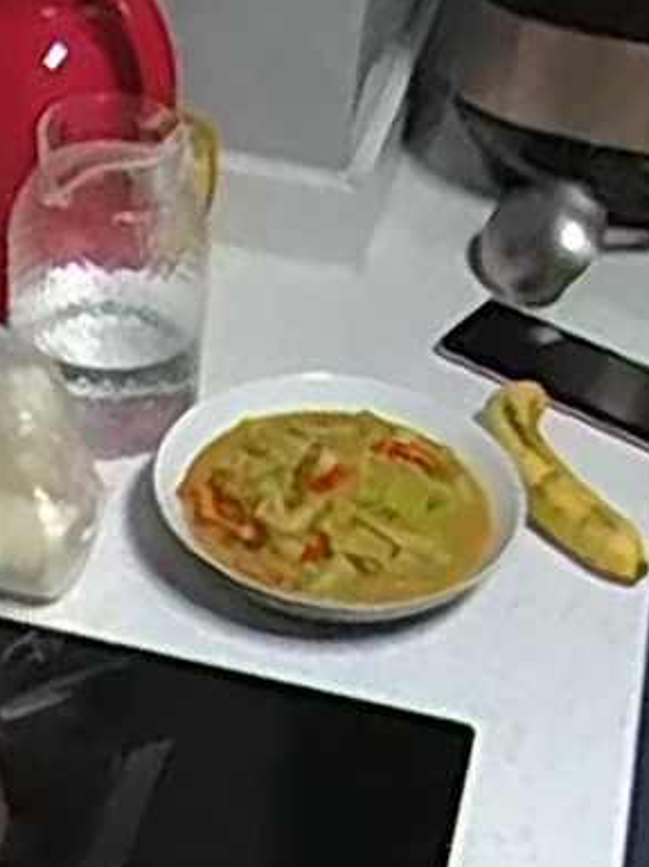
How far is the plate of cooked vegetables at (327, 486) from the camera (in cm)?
101.0
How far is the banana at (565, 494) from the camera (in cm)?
104.6
